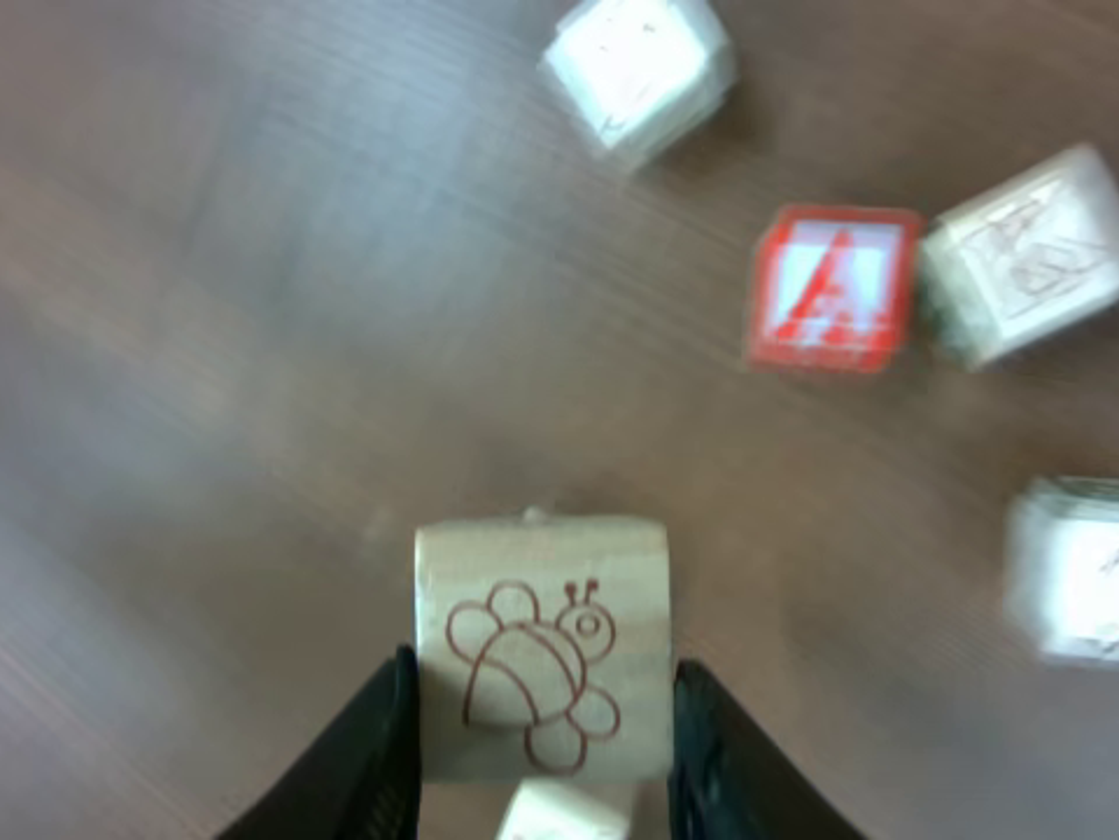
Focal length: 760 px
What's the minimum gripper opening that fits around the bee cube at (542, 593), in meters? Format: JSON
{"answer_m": 0.030}

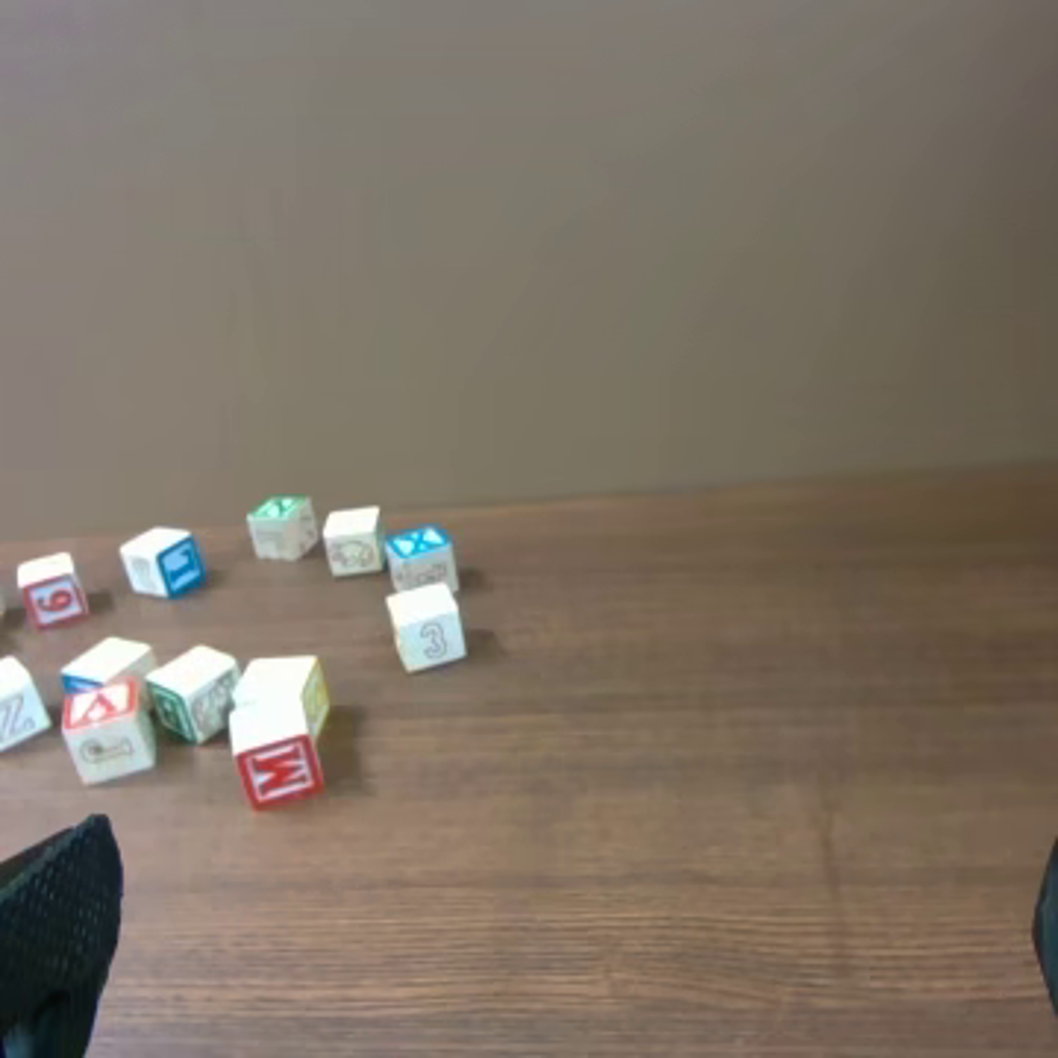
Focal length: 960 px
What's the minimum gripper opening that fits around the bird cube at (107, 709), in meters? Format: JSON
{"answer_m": 0.033}

